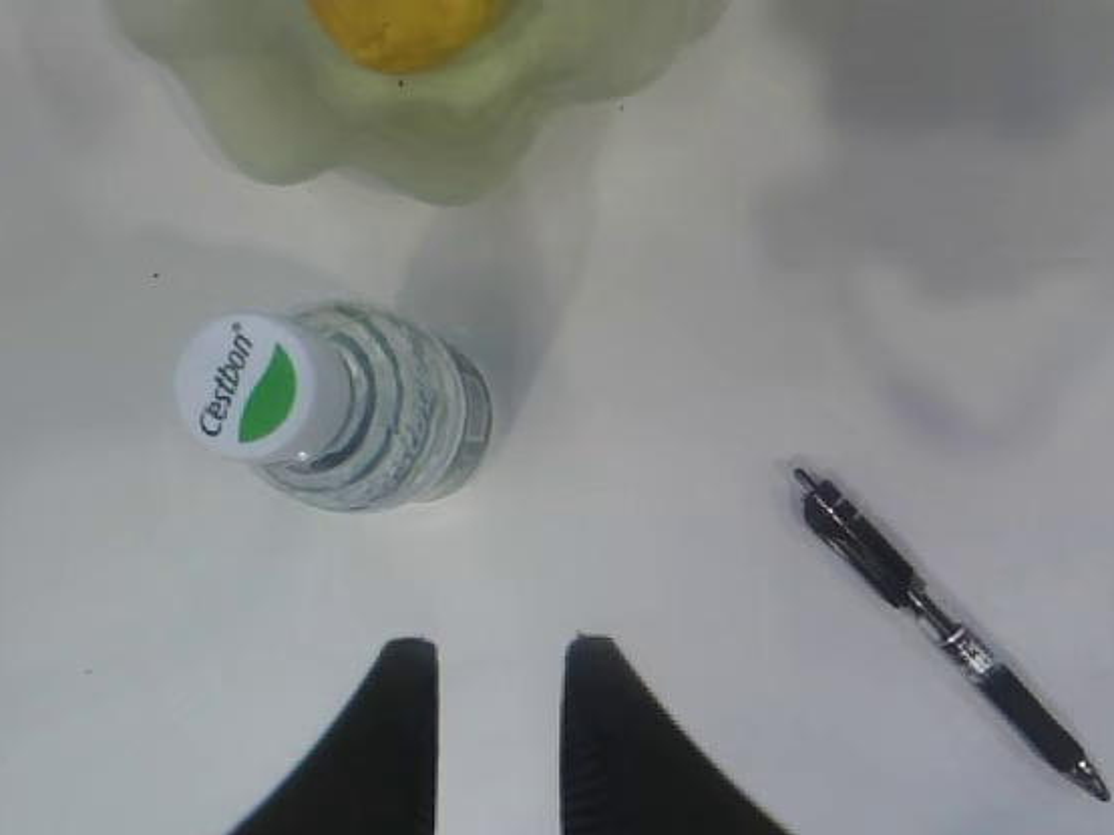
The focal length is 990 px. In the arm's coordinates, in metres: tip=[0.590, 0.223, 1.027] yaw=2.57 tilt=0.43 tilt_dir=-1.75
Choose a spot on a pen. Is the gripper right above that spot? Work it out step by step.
Pen: at (833, 518)
Spot straight below the gripper: (606, 555)
Error right in the image ≈ 0.078 m
Error up in the image ≈ 0.015 m
Image right, in the arm's axes = (cos(yaw), sin(yaw)) = (cos(2.57), sin(2.57)) = (-0.841, 0.541)
Image up, in the arm's axes = (-sin(yaw), cos(yaw)) = (-0.541, -0.841)
Move = error right × image right + error up × image up = 0.078 × (-0.841, 0.541) + 0.015 × (-0.541, -0.841) = (-0.074, 0.030) m
Goal = tip + move = (0.590, 0.223) + (-0.074, 0.030) = (0.516, 0.253) m
Distance to move = √((-0.074)² + 0.030²) = 0.080 m
Lined up (within 0.02 m)? 0.080 ≥ 0.02, so no
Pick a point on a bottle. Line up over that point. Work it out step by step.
Bottle: at (346, 403)
Spot straight below the gripper: (606, 555)
Error right in the image ≈ -0.049 m
Error up in the image ≈ 0.045 m
Image right, in the arm's axes = (cos(yaw), sin(yaw)) = (cos(2.57), sin(2.57)) = (-0.841, 0.541)
Image up, in the arm's axes = (-sin(yaw), cos(yaw)) = (-0.541, -0.841)
Move = error right × image right + error up × image up = -0.049 × (-0.841, 0.541) + 0.045 × (-0.541, -0.841) = (0.017, -0.064) m
Goal = tip + move = (0.590, 0.223) + (0.017, -0.064) = (0.607, 0.159) m
Distance to move = √(0.017² + (-0.064)²) = 0.066 m
Lined up before the move (within 0.02 m)? 0.066 ≥ 0.02, so no
